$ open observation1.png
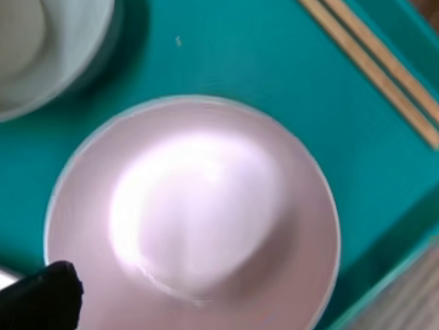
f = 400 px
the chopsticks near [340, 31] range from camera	8 in
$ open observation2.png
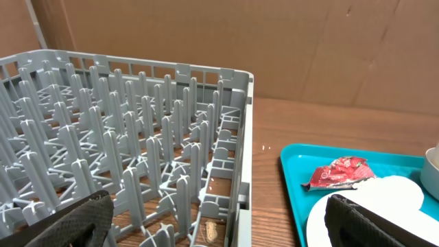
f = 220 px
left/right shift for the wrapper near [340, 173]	right: 7 in
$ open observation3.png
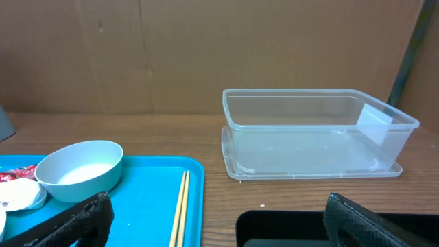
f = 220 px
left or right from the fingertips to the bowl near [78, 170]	left
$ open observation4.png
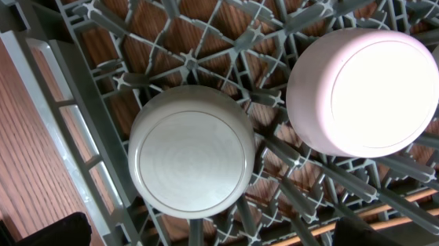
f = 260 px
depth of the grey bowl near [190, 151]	8 in
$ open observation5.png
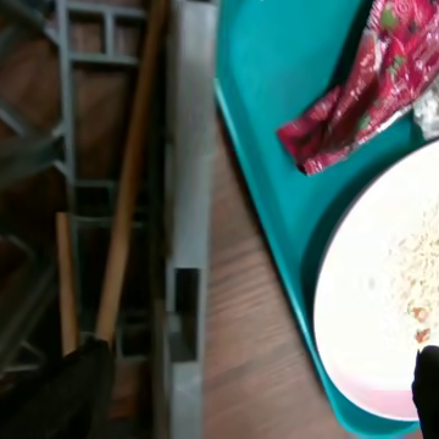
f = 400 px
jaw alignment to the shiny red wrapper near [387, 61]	right: 2 in / up: 2 in
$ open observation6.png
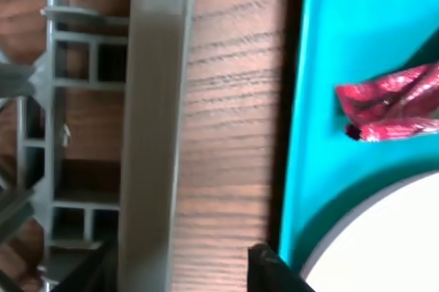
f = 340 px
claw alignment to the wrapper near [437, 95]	right: 4 in / up: 1 in
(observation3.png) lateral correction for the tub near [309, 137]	right
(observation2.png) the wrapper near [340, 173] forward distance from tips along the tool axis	8 in
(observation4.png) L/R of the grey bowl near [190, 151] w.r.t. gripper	left
